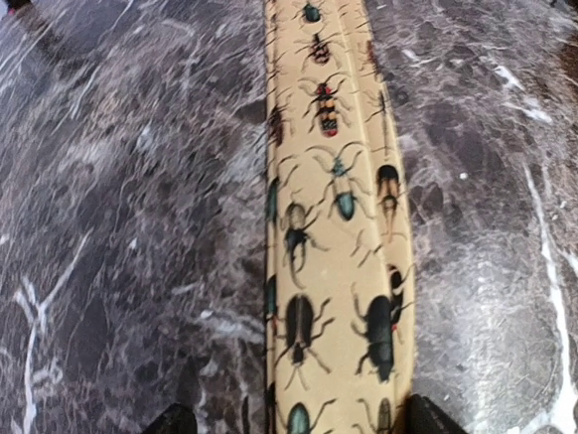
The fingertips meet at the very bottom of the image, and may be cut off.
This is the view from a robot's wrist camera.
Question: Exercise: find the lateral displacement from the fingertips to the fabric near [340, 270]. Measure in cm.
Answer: Roughly 1.2 centimeters right.

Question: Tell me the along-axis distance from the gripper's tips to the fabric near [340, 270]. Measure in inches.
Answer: 1.2 inches forward.

